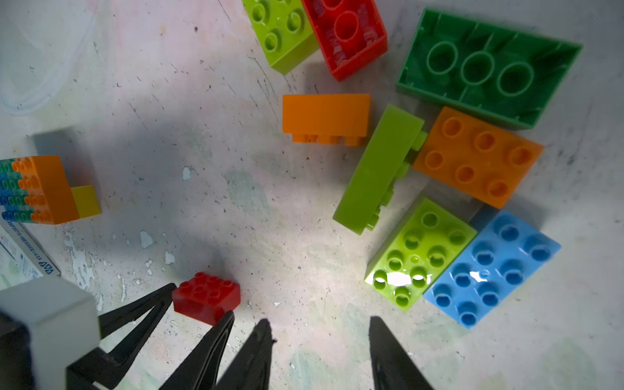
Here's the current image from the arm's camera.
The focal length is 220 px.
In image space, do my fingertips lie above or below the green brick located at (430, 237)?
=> below
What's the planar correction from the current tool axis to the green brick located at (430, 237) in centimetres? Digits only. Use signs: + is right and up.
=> (+6.5, +1.5)
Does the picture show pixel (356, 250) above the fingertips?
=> yes
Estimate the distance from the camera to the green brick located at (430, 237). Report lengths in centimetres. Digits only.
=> 12.5
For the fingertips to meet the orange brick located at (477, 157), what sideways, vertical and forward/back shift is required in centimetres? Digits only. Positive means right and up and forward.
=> (+7.9, +5.7, +4.4)
